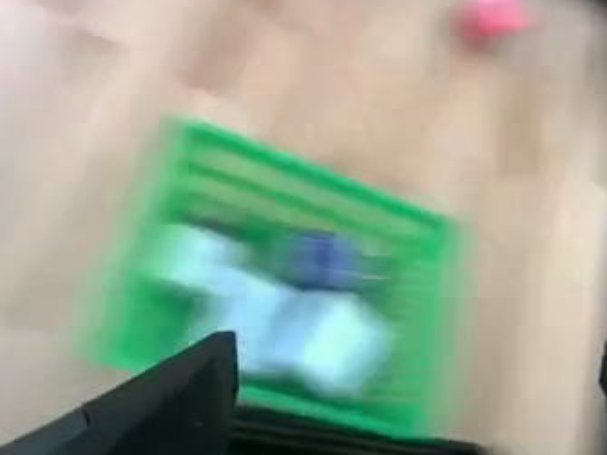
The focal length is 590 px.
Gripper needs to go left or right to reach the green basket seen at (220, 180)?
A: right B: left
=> B
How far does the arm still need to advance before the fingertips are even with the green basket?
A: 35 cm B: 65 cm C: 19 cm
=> C
